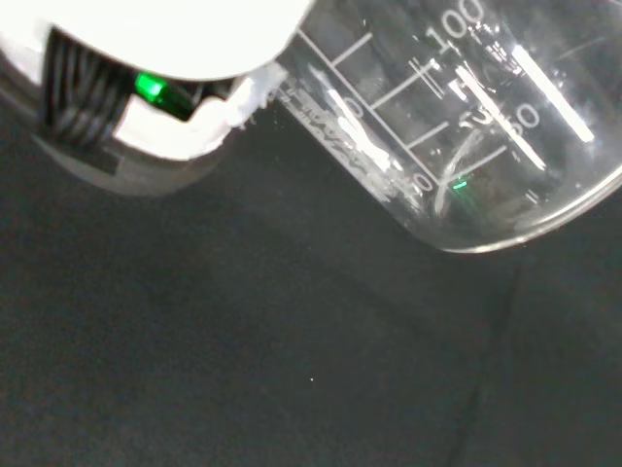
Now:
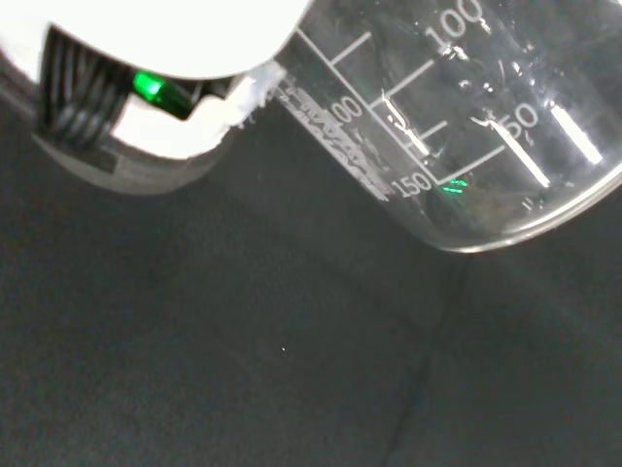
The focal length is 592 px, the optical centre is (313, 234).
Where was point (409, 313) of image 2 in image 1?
[453, 340]
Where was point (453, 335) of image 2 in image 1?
[504, 364]
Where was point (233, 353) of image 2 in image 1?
[256, 384]
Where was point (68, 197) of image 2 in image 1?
[75, 218]
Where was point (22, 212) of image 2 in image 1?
[27, 234]
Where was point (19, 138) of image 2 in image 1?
[24, 157]
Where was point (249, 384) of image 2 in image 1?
[274, 419]
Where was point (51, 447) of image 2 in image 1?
out of view
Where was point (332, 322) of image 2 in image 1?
[366, 350]
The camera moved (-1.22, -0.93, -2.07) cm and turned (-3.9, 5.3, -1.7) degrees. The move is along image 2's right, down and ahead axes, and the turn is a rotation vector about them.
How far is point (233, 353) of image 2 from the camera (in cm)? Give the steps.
Same point in image 1: (256, 384)
Lens distortion: small
Corrected for the turn = (256, 384) rotated by (3.9, -5.3, 1.7) degrees = (197, 341)
Parallax in x = 197 - 233 = -36 px
Pixels from centre = 197 - 313 = -116 px
Depth = (focal length · move right - pixels from centre · move ahead) / parallax = (592 · (-1.22) - (-116) · (-2.07)) / (-36) = (-722.24 - 240.12) / (-36) = -962.36 / (-36) = 26.7 cm
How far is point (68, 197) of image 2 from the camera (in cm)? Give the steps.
Same point in image 1: (75, 218)
Lens distortion: small
Corrected for the turn = (75, 218) rotated by (3.9, -5.3, 1.7) degrees = (9, 168)
Parallax in x = 9 - 68 = -59 px
Pixels from centre = 9 - 313 = -304 px
Depth = (focal length · move right - pixels from centre · move ahead) / parallax = (592 · (-1.22) - (-304) · (-2.07)) / (-59) = (-722.24 - 629.28) / (-59) = -1351.52 / (-59) = 22.9 cm
